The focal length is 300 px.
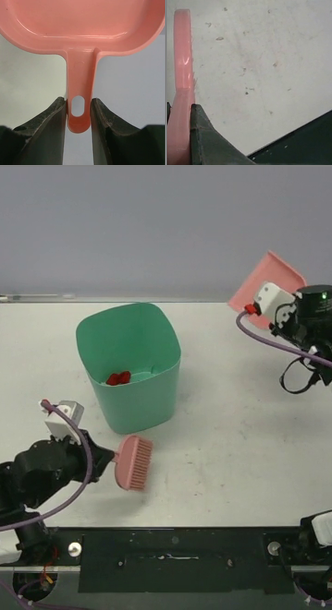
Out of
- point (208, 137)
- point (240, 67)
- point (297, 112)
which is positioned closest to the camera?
point (208, 137)

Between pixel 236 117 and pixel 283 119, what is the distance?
80mm

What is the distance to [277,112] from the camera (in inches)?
17.02

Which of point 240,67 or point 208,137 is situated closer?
point 208,137

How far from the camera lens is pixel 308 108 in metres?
0.470

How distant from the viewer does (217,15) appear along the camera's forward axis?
39.6 centimetres

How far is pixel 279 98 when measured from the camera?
1.441 ft

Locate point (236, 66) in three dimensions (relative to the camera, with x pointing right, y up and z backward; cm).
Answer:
(-1.9, 2.2, -40.2)

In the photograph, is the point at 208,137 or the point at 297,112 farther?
the point at 297,112

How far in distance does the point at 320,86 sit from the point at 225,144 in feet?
1.370

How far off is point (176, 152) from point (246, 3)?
361 millimetres

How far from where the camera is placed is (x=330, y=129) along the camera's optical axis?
491 millimetres

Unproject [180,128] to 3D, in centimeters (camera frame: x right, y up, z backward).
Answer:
(-2.5, -1.7, -10.5)

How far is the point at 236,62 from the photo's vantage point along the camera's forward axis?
1.321 ft

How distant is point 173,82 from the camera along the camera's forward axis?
344 mm

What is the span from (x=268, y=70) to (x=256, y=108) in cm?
6.0

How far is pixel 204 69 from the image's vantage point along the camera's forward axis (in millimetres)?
372

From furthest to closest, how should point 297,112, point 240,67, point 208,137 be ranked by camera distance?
point 297,112
point 240,67
point 208,137

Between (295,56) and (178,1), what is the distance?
0.659 ft

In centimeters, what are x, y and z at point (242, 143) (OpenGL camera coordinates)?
(-1.1, -7.9, -39.0)

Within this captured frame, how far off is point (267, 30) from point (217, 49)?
0.093 meters

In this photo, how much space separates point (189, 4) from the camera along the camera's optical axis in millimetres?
372
